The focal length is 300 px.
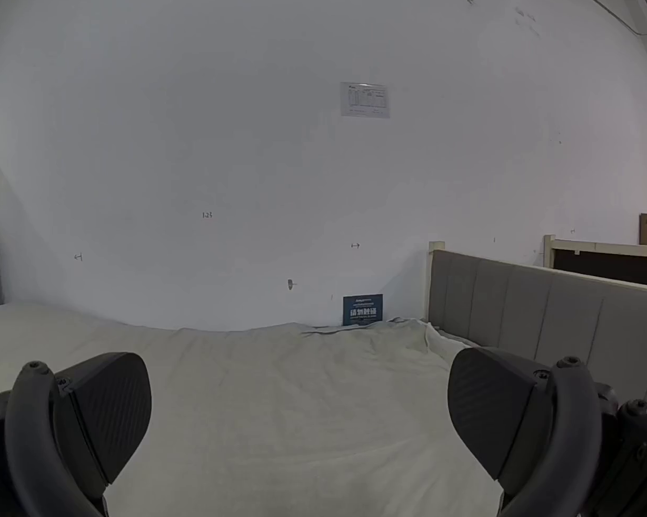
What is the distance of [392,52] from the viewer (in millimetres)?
1156

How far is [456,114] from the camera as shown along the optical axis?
1247 millimetres

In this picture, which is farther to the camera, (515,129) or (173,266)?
(515,129)

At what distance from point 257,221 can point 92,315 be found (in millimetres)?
895

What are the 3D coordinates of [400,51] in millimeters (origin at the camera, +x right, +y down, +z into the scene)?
(389, -964, 1161)

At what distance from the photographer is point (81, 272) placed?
106.8 cm

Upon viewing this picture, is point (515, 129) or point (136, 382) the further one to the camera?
point (515, 129)

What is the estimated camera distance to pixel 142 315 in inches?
44.76

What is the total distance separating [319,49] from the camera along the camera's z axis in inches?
43.41

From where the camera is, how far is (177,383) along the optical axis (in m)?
0.701

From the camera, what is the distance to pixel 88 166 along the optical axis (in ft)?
3.321

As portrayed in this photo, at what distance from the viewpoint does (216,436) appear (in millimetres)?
526

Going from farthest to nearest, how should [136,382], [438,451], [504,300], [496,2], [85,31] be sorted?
1. [496,2]
2. [85,31]
3. [504,300]
4. [438,451]
5. [136,382]

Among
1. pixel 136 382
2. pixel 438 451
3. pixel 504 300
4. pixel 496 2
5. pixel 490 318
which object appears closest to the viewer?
pixel 136 382

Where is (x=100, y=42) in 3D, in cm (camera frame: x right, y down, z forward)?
(-110.1, -101.9, 91.3)

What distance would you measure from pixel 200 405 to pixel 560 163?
209.6 centimetres

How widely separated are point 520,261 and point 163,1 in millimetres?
2292

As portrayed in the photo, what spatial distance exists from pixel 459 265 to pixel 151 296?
3.987 ft

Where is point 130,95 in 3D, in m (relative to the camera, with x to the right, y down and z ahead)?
(-0.856, -0.696, 0.998)

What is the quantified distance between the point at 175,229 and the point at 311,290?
61.6 cm

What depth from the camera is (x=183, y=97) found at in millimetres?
1044

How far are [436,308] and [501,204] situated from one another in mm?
686

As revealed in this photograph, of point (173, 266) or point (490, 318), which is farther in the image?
point (173, 266)
